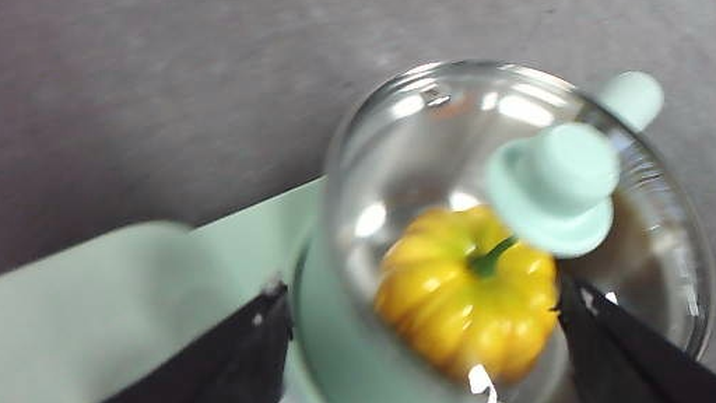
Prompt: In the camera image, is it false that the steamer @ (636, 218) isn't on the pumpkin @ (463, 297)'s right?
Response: Yes

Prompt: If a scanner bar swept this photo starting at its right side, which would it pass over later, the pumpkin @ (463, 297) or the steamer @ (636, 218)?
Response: The pumpkin

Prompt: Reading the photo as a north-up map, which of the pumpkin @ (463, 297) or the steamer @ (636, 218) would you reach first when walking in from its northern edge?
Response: The steamer

